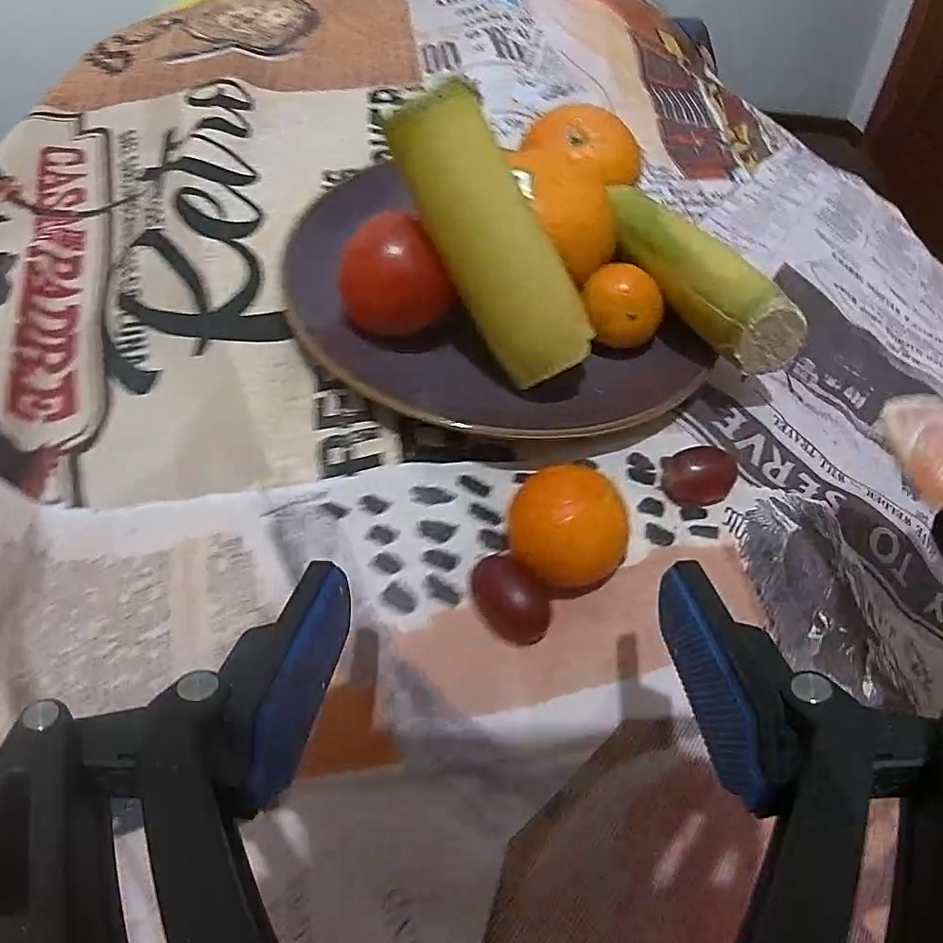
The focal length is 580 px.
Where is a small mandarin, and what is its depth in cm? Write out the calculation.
Location: (625, 305)
Edges: (609, 262), (639, 346)
Size in the image = √((639 - 609)² + (346 - 262)²) = 89 px
True size ≈ 3.5 cm
Depth = focal length · true size / size in the image = 580 · 3.5 / 89 = 22.8 cm
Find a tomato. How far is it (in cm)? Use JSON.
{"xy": [398, 271], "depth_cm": 19.7}
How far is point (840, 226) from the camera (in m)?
0.32
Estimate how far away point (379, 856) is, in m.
0.12
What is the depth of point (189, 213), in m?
0.27
